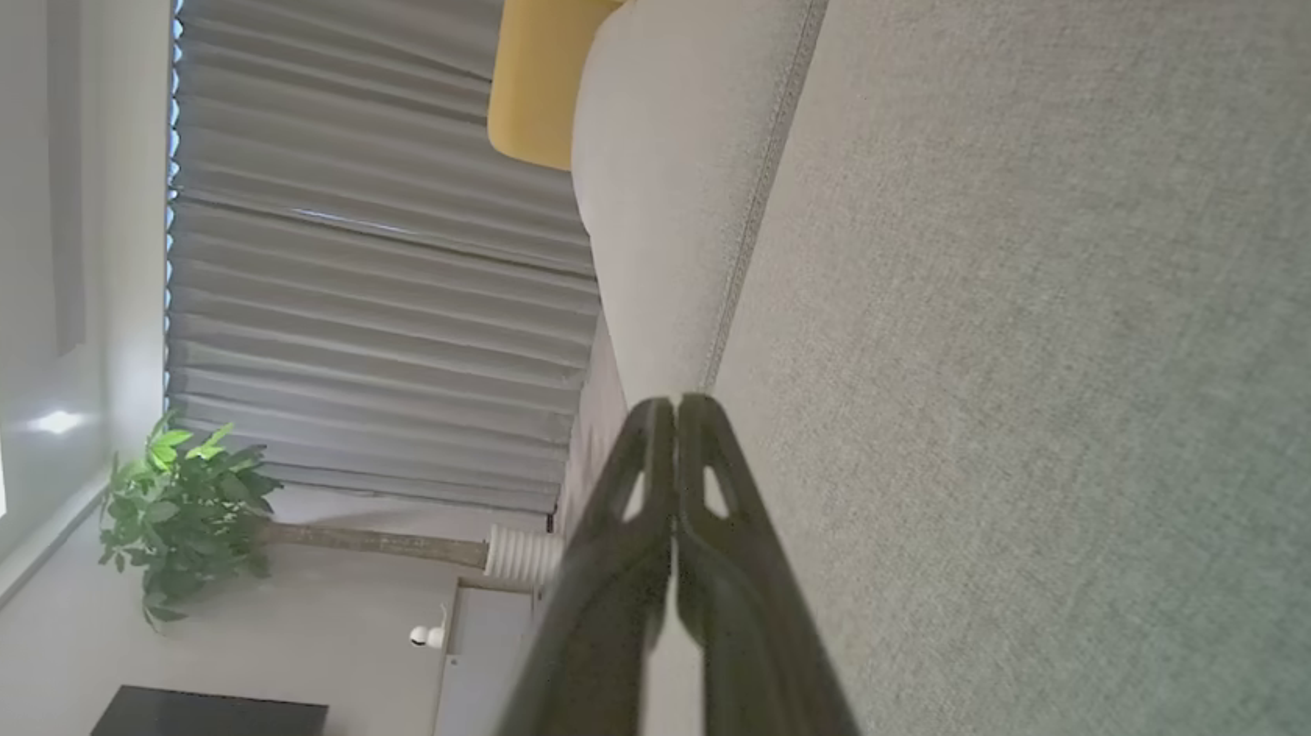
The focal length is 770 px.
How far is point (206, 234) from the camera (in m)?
3.528
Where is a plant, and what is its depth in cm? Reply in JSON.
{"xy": [184, 518], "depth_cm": 309.3}
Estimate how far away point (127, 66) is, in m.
3.176
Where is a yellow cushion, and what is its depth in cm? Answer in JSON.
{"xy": [551, 19], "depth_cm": 256.5}
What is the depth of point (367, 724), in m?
2.778
